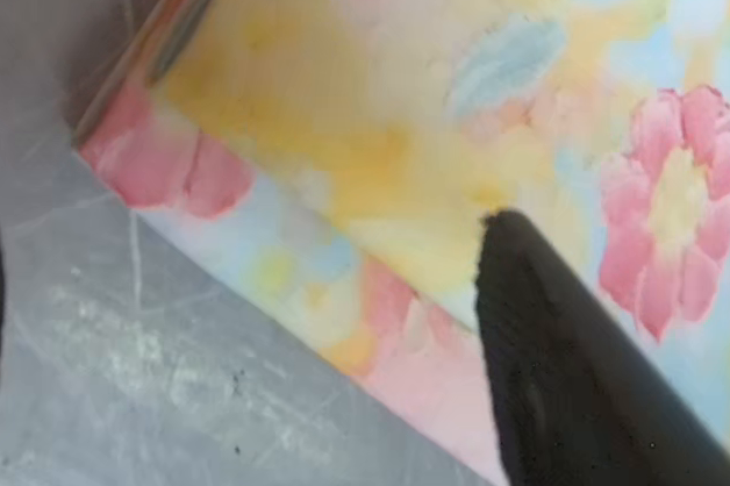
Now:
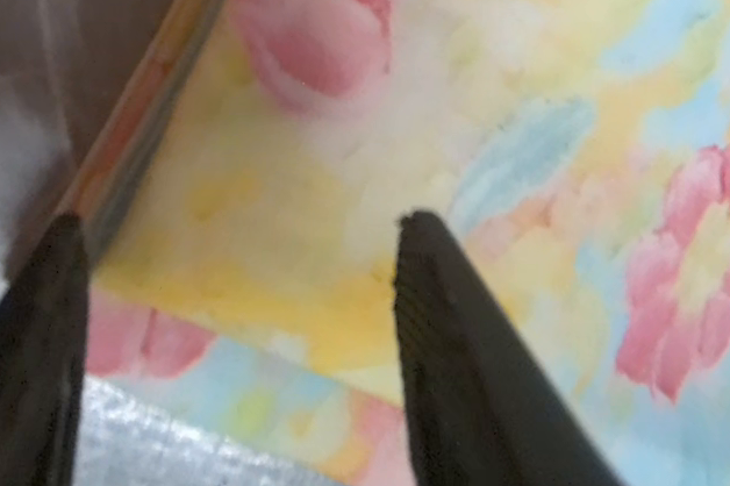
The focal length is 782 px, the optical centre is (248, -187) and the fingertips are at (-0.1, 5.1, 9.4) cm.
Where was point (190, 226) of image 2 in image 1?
[243, 51]
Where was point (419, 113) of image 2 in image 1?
[423, 5]
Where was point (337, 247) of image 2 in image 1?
[359, 102]
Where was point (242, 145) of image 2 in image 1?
out of view
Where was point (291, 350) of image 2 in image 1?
[316, 191]
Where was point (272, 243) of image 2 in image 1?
[307, 84]
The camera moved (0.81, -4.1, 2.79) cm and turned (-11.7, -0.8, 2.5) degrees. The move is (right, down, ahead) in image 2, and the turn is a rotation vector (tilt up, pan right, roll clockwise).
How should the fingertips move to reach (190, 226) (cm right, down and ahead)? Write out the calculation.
In image 1: (243, 51)
Lens distortion: small
Without the rotation = (243, 51) rotated by (11.7, 0.8, -2.5) degrees = (261, -116)
Shift in y = -116 - 226 = -342 px
Pixels from centre = -116 - (-187) = 71 px
Depth = (focal length * move down - pixels from centre * move ahead) / shift = (782 * (-4.1) - 71 * 2.79) / (-342) = (-3206.2 - 198.09) / (-342) = -3404.29 / (-342) = 10.0 cm
Right of the camera ~ -0.7 cm
Down from the camera ~ 4.9 cm
From the fingertips = (right, down, depth) - fingertips = (-0.7, 4.9, 10.0) - (-0.1, 5.1, 9.4) = (-0.6, -0.2, 0.6) cm
Between the fingers? maybe
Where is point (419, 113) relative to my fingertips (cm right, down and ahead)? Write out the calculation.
In image 1: (423, 5)
Lens distortion: small
Without the rotation = (423, 5) rotated by (11.7, 0.8, -2.5) degrees = (434, -166)
Shift in y = -166 - 113 = -279 px
Pixels from centre = -166 - (-187) = 21 px
Depth = (focal length * move down - pixels from centre * move ahead) / shift = (782 * (-4.1) - 21 * 2.79) / (-279) = (-3206.2 - 58.59) / (-279) = -3264.79 / (-279) = 11.7 cm
Right of the camera ~ 2.6 cm
Down from the camera ~ 4.2 cm
From the fingertips = (right, down, depth) - fingertips = (2.6, 4.2, 11.7) - (-0.1, 5.1, 9.4) = (2.7, -0.9, 2.3) cm
Between the fingers? no
